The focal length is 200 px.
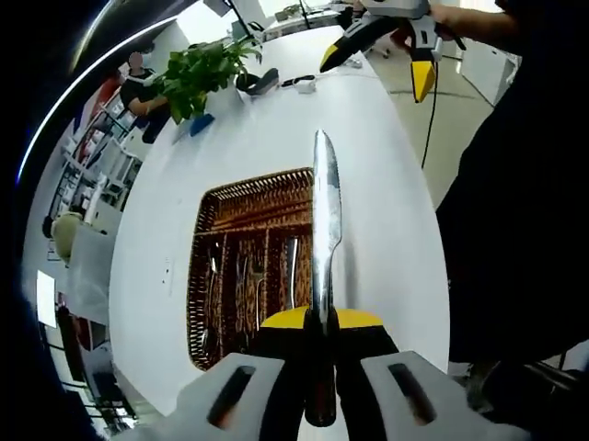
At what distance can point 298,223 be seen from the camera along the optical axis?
0.924ft

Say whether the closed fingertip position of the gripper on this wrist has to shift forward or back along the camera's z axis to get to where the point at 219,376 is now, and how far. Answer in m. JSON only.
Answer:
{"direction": "back", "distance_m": 0.078}

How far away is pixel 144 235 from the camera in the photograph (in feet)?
1.540

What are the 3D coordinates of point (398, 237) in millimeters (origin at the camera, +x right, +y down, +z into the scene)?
(137, 18, 284)

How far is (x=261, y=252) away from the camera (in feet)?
1.063

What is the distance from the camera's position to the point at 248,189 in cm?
36.3

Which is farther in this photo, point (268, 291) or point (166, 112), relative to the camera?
point (166, 112)

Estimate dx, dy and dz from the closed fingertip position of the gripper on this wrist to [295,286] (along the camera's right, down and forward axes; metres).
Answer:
(-0.023, 0.044, 0.168)

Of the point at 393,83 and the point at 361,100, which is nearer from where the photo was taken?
the point at 361,100

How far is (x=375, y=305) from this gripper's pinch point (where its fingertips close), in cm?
17.7

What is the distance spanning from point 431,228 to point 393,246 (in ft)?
0.242

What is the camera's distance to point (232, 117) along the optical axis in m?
0.554

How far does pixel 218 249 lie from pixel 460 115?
201.0 cm

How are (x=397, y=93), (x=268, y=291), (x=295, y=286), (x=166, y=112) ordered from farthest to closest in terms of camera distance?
(x=397, y=93) → (x=166, y=112) → (x=295, y=286) → (x=268, y=291)

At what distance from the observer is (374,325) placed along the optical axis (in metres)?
0.082

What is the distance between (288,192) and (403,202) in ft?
0.683

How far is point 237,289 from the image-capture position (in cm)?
31.2

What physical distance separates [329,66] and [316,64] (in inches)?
22.06

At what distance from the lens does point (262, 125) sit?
47.8 centimetres

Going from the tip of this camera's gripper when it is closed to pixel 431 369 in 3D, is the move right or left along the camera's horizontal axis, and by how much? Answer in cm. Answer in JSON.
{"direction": "right", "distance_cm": 4.4}

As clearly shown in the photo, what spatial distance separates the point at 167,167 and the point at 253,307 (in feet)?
2.116

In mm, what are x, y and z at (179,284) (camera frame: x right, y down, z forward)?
(-307, 136, 360)

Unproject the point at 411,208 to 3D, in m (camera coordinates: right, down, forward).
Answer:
(0.167, -0.030, 0.294)

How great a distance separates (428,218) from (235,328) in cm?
37.8

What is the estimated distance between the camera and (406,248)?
0.902 feet

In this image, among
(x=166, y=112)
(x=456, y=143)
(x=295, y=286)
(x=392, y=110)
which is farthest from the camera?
(x=456, y=143)
